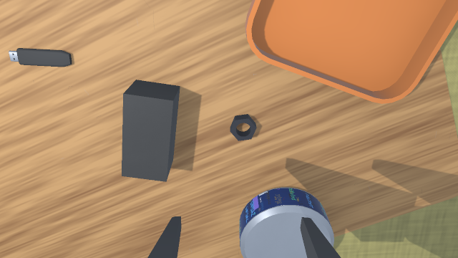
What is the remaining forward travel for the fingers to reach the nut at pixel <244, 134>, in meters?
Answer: 0.123 m.
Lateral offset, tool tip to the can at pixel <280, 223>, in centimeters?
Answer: Right 3.9 cm.
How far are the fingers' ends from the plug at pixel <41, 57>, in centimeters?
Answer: 20.4 cm.
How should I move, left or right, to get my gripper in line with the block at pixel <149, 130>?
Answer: Left.
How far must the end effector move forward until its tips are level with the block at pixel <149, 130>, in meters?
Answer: 0.094 m.
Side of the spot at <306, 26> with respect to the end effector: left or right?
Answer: Right.
